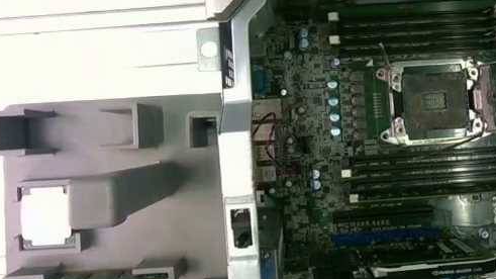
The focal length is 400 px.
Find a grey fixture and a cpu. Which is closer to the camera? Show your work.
Grey fixture: at (137, 193), depth: about 27.1 cm
Cpu: at (48, 216), depth: about 34.6 cm
Comparison: 27.1 < 34.6
Answer: grey fixture
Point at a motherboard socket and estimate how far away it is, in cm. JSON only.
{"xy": [429, 102], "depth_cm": 35.8}
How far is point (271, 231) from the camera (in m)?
0.28
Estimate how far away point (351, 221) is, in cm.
35.1
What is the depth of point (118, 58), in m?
0.37
